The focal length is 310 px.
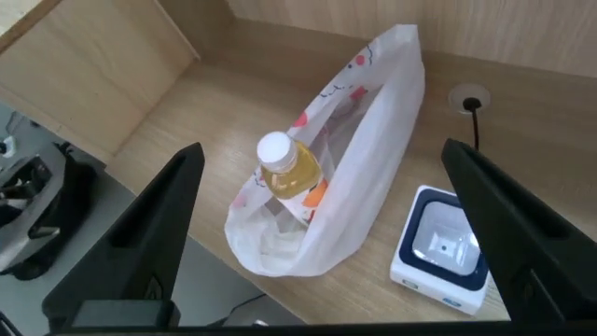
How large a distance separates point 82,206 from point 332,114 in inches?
64.92

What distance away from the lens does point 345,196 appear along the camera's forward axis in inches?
13.52

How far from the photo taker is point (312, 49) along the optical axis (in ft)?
2.025

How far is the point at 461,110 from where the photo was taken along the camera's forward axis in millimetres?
451

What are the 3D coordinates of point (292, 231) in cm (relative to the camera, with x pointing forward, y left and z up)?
(41.1, 0.6, -8.9)

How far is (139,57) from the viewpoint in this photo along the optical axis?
61.6cm

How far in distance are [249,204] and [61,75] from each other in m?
0.424

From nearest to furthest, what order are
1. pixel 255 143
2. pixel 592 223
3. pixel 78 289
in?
pixel 78 289, pixel 592 223, pixel 255 143

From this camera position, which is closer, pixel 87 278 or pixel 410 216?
pixel 87 278

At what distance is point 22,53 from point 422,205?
63.6cm

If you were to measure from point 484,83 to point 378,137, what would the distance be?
230 mm

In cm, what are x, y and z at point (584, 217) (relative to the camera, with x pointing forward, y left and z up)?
(33.8, -32.4, -5.9)

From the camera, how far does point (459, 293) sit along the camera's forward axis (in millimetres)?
295

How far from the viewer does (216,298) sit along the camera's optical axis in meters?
1.173

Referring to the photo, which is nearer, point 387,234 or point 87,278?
point 87,278

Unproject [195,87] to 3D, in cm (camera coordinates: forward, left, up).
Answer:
(67.7, 22.7, 17.6)

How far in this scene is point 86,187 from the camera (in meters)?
1.624

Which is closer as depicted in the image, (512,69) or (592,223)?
(592,223)

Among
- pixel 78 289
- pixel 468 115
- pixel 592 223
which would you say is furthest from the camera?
pixel 468 115

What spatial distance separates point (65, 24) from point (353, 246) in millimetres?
586

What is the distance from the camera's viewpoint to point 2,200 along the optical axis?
1463mm

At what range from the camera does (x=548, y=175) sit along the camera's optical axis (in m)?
0.370

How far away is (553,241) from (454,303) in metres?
0.294
